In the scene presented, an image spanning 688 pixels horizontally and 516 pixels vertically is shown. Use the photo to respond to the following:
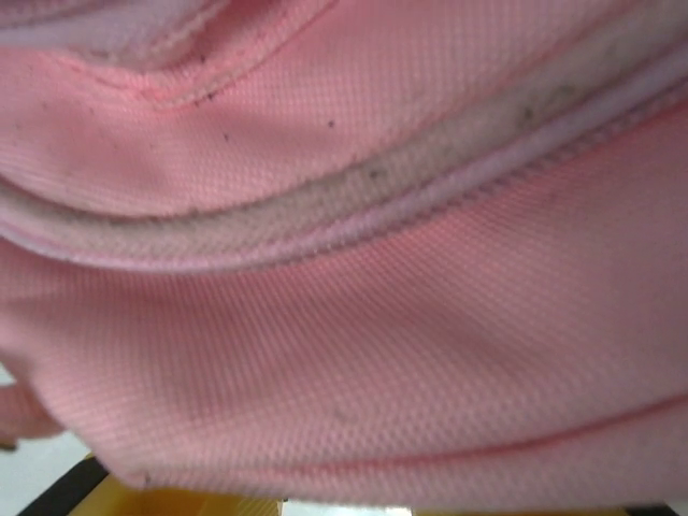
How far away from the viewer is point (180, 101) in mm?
86

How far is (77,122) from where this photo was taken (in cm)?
9.0

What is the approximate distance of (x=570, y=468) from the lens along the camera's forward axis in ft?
0.175

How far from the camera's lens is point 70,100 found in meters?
0.090

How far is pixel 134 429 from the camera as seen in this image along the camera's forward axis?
60 millimetres

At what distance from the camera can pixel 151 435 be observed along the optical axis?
5.9 centimetres

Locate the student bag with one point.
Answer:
[344, 323]

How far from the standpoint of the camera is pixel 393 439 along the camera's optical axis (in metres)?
0.057

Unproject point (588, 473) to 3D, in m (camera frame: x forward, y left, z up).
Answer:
(0.053, -0.031, -0.027)

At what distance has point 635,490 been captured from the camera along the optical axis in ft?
0.172
